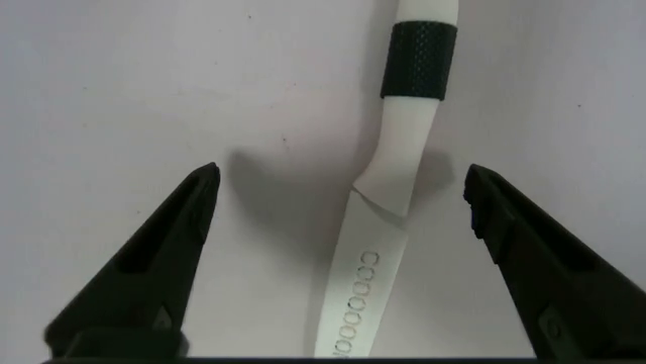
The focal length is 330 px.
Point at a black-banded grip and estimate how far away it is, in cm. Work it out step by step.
Location: (422, 39)
Edge pixels: (388, 55), (450, 67)
Apparent size = √((450 − 388)² + (67 − 55)²) = 63 px
Physical size ≈ 2.2 cm
Depth = focal length × physical size / apparent size = 330 × 2.2 / 63 = 11.5 cm
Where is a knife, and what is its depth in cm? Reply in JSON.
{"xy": [409, 74], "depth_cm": 11.4}
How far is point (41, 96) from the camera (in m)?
0.132
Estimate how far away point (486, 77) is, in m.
0.125
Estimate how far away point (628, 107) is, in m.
0.127
